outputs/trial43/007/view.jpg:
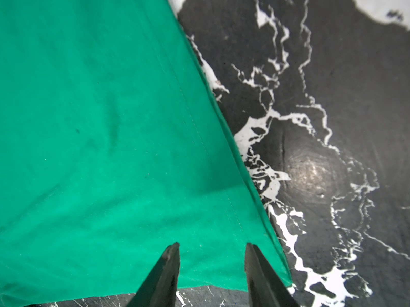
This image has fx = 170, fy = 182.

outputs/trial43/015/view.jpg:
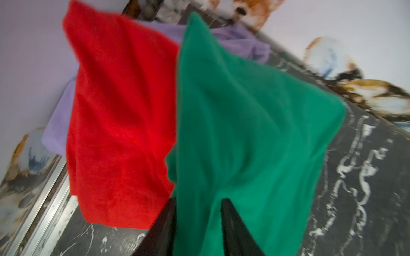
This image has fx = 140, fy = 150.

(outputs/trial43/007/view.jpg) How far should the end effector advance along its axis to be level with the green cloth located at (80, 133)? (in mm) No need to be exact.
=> 63mm
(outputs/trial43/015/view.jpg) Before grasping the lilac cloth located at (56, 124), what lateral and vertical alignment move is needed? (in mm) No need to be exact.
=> left: 172mm; up: 12mm
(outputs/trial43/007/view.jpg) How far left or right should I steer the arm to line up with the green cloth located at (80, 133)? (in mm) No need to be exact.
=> left: 104mm
